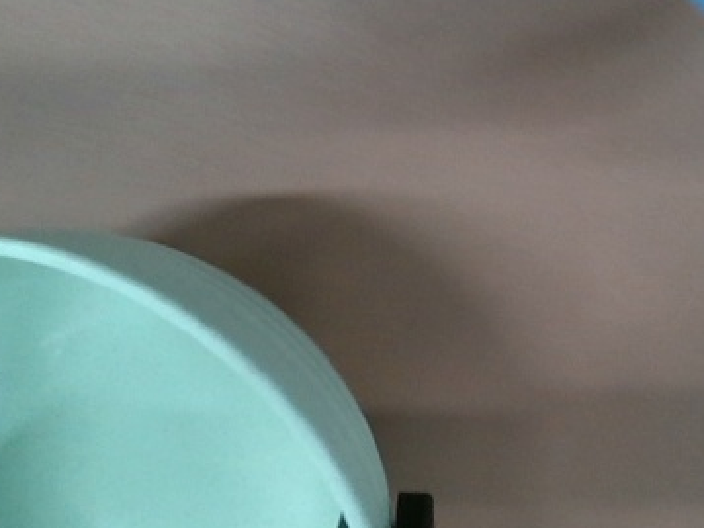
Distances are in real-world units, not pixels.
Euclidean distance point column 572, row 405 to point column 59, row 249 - 0.123 metres
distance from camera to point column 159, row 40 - 0.181 metres
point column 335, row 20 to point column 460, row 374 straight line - 0.091 metres
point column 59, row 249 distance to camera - 0.135 metres
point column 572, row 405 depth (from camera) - 0.187 metres
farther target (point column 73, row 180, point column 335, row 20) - point column 73, row 180
